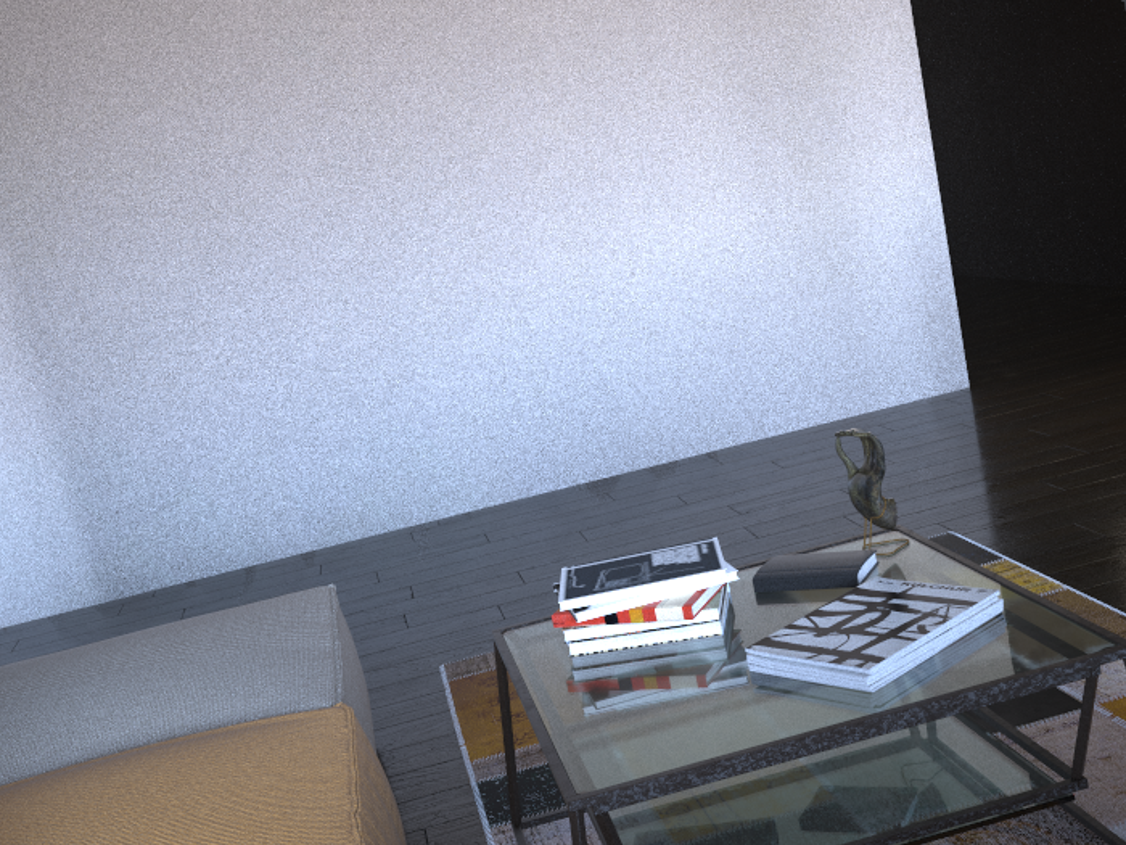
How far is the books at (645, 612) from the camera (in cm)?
229.5
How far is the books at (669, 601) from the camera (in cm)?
231.0
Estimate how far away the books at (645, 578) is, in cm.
230.7
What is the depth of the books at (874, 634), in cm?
203.4
